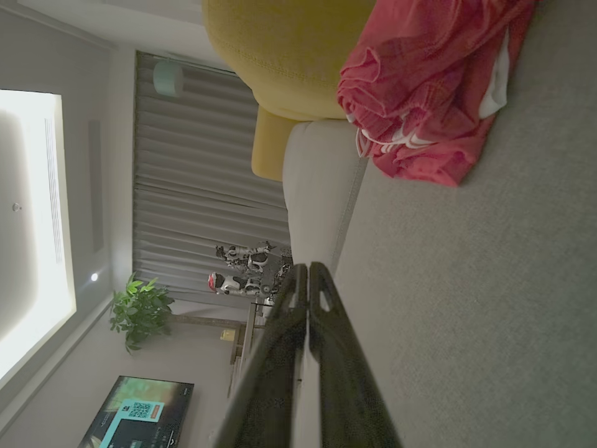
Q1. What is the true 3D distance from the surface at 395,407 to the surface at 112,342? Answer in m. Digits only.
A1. 3.98

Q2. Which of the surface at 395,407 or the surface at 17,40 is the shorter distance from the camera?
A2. surface at 395,407

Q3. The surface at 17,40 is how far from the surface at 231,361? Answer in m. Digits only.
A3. 3.21

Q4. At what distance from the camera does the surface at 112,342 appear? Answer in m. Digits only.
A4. 3.36

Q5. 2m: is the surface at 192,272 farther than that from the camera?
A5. Yes

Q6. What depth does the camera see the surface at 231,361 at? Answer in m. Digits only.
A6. 3.16

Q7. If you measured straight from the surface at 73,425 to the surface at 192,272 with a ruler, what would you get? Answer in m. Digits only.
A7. 2.09

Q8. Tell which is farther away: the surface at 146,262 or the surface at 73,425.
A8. surface at 146,262

